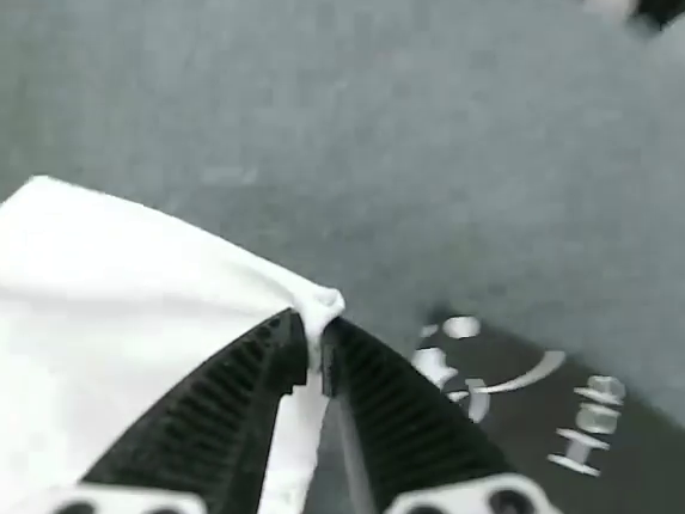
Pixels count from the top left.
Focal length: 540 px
distance camera the black shirt at x=545, y=428
I need it in m. 0.259 m
Which one's further back, point x=561, y=152 or point x=10, y=153? Point x=561, y=152
Checking: how far is point x=213, y=59 from my camera right now? I need it in m. 0.263 m
